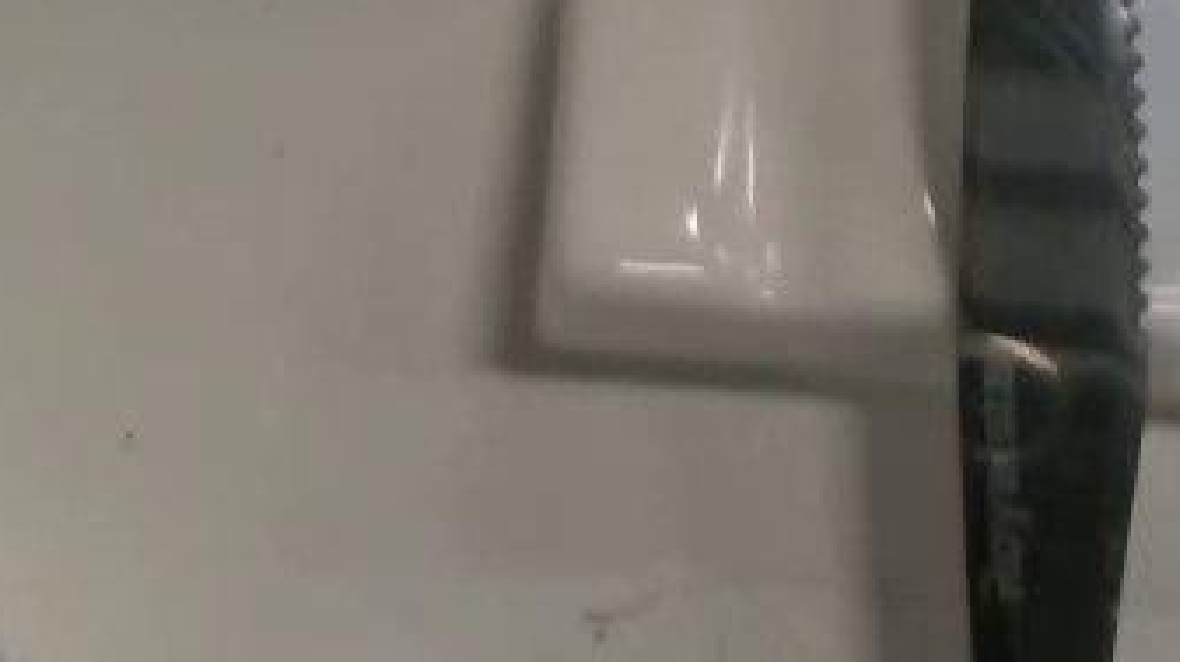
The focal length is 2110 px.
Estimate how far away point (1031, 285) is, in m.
0.180
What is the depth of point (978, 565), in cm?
18.1
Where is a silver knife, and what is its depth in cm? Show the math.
Position in the image: (1055, 131)
Edge pixels: (961, 292), (1139, 292)
Span in the image = 1139 − 961 = 178 px
Physical span ≈ 1.5 cm
Distance from the camera = focal length × physical span ÷ span in the image = 2110 × 1.5 ÷ 178 = 17.8 cm
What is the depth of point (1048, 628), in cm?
17.9
